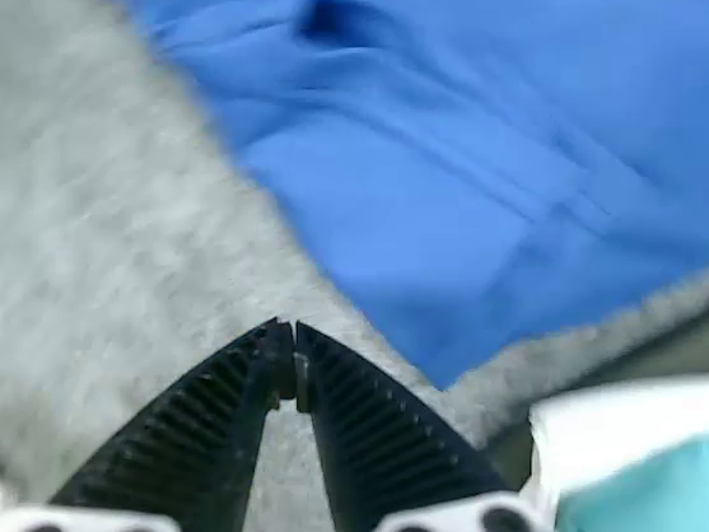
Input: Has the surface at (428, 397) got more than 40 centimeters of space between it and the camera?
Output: No
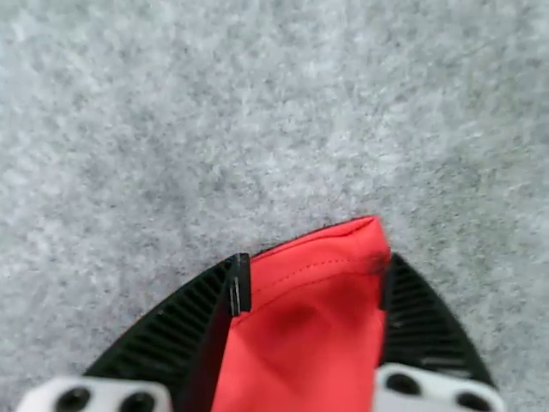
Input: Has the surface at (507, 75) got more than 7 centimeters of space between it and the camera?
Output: Yes
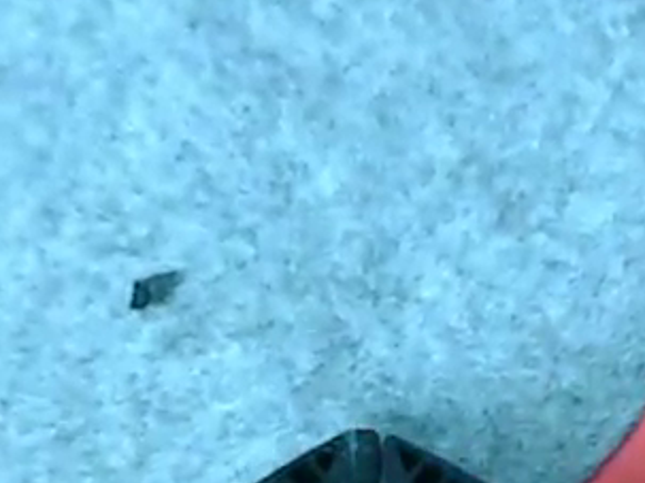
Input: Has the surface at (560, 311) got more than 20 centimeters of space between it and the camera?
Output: No
